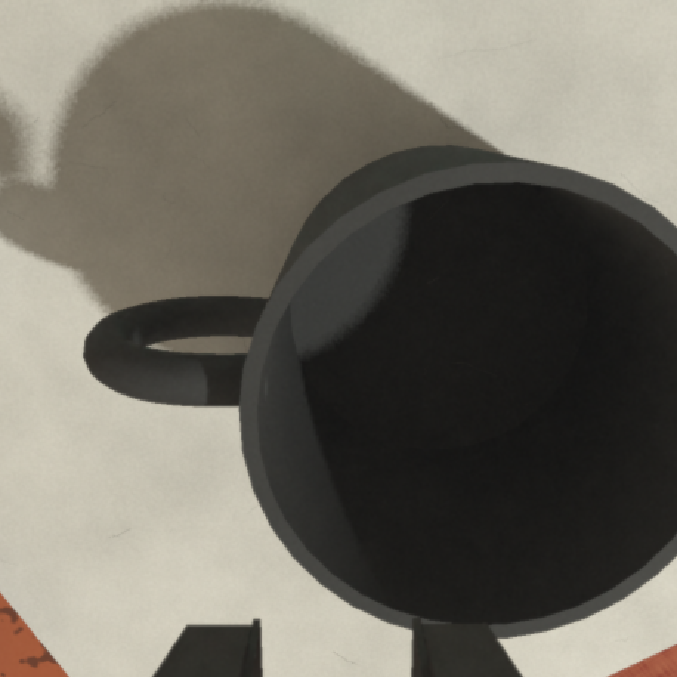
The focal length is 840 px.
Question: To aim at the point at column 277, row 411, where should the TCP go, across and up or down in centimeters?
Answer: left by 1.2 centimeters; up by 0.3 centimeters

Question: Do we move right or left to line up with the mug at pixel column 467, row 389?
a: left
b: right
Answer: b

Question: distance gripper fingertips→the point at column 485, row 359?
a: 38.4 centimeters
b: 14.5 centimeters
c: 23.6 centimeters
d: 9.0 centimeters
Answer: b

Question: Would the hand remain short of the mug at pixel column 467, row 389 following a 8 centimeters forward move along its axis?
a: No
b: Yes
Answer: b

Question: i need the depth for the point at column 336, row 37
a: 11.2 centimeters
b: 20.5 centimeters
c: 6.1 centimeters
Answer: b

